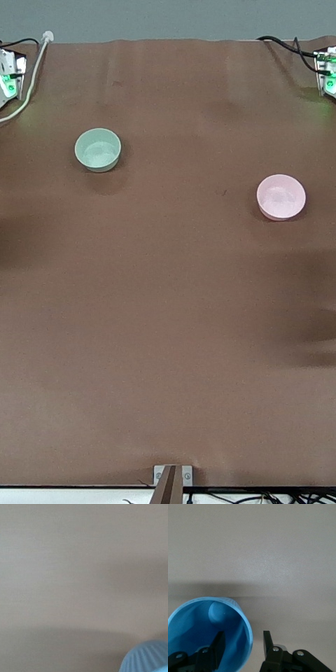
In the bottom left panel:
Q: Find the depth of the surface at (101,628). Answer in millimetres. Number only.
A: 262
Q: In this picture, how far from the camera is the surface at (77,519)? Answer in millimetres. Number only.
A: 258
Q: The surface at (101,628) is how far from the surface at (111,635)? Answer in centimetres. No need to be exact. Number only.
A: 1
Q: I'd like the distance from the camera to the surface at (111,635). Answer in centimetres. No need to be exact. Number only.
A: 26
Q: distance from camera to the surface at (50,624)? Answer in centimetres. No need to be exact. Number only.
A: 26
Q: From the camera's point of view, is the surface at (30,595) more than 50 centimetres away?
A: No
